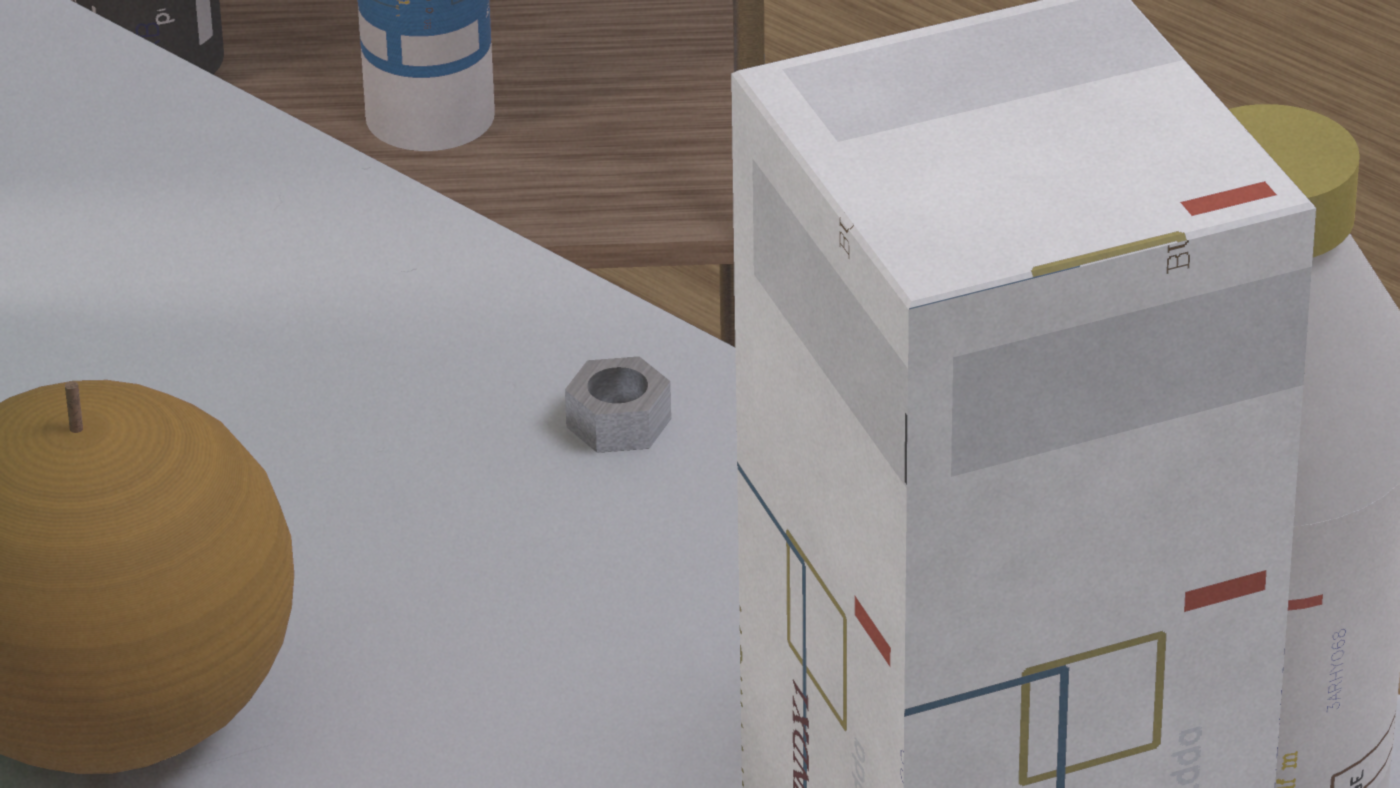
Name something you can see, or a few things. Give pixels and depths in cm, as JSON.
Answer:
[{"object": "nut", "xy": [618, 404], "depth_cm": 102.7}]

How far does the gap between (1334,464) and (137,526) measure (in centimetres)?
22.0

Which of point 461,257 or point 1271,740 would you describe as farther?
point 461,257

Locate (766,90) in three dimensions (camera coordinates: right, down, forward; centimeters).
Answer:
(1.0, -4.7, 76.5)

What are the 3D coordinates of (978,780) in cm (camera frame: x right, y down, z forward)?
(4.4, 6.1, 77.9)

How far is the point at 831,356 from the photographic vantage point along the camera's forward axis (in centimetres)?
75.7

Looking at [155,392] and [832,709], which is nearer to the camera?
[832,709]

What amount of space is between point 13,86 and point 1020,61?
43.1cm

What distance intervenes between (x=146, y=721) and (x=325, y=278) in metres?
0.186

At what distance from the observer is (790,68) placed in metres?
0.770

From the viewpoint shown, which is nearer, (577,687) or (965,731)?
(965,731)

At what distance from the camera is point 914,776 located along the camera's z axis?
0.774 meters

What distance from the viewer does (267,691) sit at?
0.970 metres

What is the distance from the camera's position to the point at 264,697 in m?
0.969

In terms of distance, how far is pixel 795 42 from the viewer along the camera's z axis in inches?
114.76

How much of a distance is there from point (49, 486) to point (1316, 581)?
0.233m

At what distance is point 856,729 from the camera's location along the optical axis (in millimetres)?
790

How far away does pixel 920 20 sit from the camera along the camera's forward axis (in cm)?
293.2
